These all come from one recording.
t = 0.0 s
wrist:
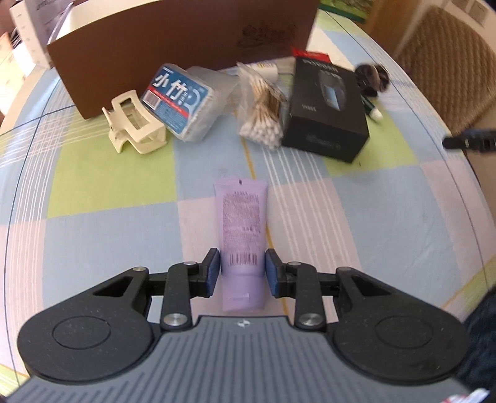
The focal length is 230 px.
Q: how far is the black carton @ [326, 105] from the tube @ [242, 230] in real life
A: The distance is about 0.144m.
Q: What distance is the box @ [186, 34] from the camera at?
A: The box @ [186, 34] sits about 0.204m away.
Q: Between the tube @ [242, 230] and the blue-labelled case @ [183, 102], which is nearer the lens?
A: The tube is closer to the camera.
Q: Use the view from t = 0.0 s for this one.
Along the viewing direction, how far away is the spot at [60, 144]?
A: Somewhere near 0.214m.
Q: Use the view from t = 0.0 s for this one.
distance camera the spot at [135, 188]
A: Roughly 0.196m from the viewpoint.
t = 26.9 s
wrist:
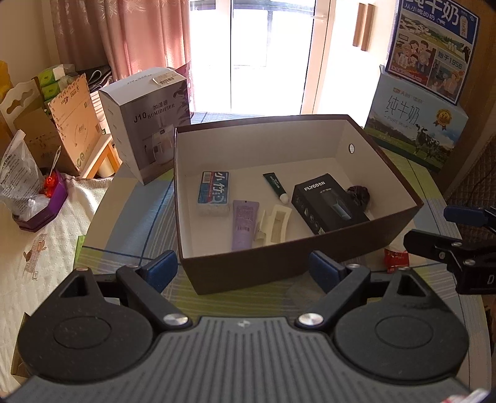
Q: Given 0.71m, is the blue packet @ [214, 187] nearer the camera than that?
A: Yes.
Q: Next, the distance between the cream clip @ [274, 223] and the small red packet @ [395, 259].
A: Looks like 0.215m.
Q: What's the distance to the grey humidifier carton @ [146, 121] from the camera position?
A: 0.355m.
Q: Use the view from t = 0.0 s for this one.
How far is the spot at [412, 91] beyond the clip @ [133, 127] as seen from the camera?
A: It's 0.123m farther away.
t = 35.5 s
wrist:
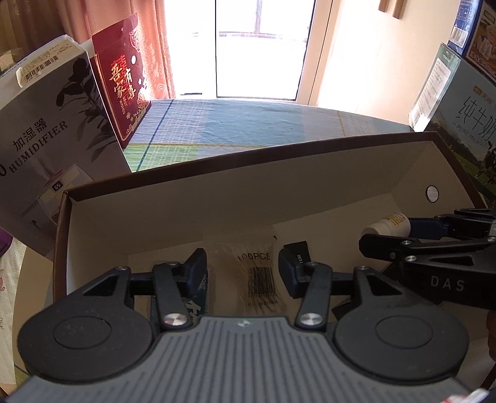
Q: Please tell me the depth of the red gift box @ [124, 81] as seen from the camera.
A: Its depth is about 0.240m.
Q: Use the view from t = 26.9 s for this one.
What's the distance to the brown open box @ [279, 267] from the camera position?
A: Close to 0.274m.
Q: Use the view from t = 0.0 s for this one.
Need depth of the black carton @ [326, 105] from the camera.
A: 0.200m.
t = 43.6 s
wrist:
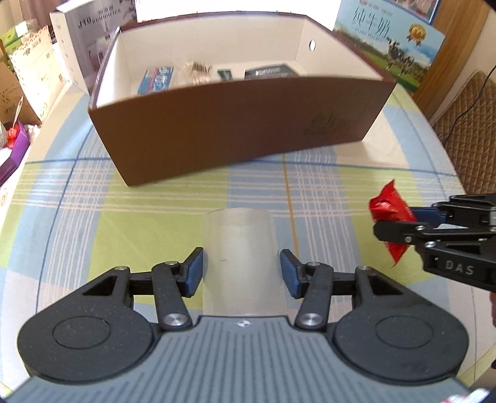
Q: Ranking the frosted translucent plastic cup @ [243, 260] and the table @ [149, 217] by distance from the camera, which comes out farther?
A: The table sits farther back.
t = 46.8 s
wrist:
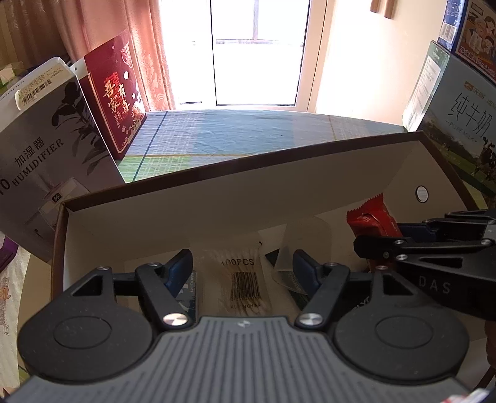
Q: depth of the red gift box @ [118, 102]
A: Roughly 0.262m from the viewpoint.
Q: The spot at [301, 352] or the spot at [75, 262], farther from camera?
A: The spot at [75, 262] is more distant.
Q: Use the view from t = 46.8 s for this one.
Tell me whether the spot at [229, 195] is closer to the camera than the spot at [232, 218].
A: Yes.
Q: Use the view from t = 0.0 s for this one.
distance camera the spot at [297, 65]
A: The depth is 0.232m.
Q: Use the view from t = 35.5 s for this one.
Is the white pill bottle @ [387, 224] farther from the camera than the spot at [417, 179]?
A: No.
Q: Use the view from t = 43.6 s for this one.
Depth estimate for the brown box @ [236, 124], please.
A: The depth is 0.217m.
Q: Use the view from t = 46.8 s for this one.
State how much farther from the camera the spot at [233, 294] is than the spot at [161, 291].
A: It's 0.108m farther away.
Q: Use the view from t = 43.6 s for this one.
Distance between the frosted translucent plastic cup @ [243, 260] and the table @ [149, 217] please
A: My estimate is 0.147m.
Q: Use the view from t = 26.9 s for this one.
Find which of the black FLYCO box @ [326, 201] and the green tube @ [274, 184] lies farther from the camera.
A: Looks like the green tube.
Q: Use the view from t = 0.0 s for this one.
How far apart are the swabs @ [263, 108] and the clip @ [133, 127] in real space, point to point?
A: I get 0.125m.
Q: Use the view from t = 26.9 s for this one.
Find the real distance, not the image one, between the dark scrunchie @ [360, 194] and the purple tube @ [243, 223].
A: approx 0.223m
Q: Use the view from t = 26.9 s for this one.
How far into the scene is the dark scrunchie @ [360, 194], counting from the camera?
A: 0.390m, roughly.
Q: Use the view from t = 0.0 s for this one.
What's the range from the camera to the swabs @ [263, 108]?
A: 0.205m or so.
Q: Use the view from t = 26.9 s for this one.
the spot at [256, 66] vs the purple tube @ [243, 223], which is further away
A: The spot at [256, 66] is deeper.
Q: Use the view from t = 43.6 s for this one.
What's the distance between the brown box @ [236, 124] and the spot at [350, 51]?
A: About 0.234m.
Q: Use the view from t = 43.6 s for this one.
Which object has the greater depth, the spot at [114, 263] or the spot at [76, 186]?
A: The spot at [76, 186].
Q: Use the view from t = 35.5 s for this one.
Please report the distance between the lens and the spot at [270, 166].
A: 0.153m.
